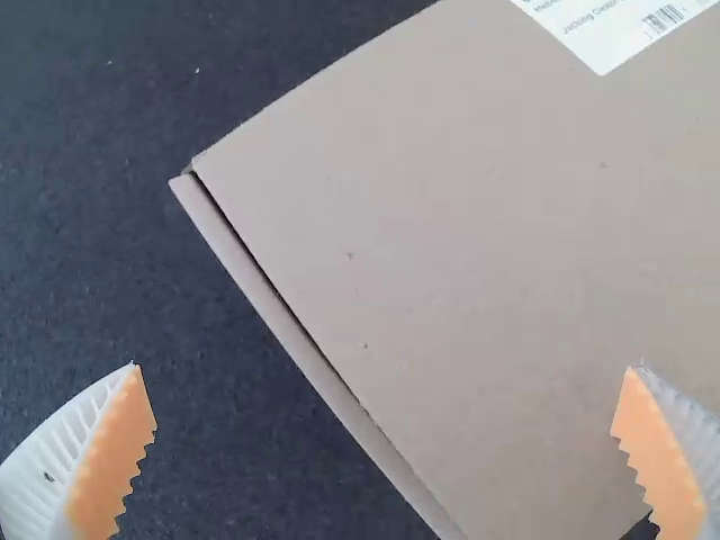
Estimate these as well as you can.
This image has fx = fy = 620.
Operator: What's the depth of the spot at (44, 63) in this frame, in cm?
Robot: 24.5
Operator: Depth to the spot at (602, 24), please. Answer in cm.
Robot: 15.0
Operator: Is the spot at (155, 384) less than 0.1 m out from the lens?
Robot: no
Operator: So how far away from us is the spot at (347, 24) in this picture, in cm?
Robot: 24.7
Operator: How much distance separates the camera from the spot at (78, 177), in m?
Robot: 0.235
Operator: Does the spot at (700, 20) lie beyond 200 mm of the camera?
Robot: no
